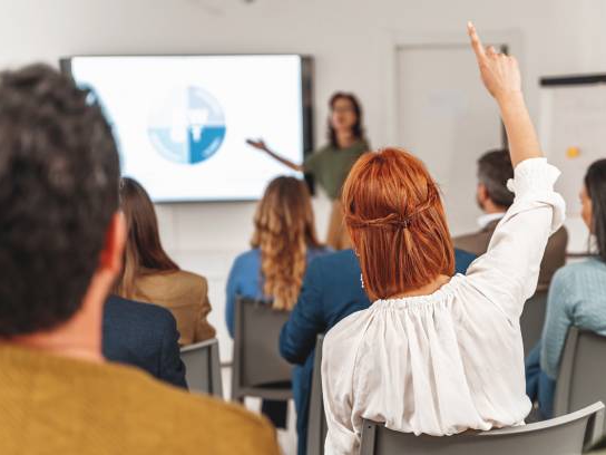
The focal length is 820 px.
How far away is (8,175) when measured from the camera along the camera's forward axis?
29.2 inches

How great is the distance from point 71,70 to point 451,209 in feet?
8.86

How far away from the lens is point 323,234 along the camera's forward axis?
5631mm

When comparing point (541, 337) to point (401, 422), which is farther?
point (541, 337)

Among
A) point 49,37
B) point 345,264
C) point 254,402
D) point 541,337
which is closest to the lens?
point 345,264

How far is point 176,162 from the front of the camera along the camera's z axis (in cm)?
541

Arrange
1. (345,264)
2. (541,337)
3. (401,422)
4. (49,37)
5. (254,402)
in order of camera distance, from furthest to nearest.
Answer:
(49,37)
(254,402)
(541,337)
(345,264)
(401,422)

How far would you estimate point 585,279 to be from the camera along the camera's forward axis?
2.50m

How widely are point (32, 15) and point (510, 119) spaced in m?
4.40

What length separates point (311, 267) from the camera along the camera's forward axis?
2373 millimetres

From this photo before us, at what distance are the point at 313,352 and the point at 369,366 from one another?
38.8 inches

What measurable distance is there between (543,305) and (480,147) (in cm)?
283

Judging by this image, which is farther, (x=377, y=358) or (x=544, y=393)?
(x=544, y=393)

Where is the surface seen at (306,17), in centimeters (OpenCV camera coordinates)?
(3, -139, 541)

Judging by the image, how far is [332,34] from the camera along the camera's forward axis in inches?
214

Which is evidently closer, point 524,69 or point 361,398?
point 361,398

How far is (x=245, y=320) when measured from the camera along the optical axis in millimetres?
3129

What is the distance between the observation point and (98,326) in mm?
849

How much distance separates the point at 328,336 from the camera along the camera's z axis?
1716 millimetres

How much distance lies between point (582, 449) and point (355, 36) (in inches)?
164

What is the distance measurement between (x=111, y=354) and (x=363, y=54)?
398 cm

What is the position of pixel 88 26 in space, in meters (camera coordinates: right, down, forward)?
(-1.40, -1.31, 5.36)

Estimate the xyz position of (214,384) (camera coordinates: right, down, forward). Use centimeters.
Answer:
(-28, 49, 257)
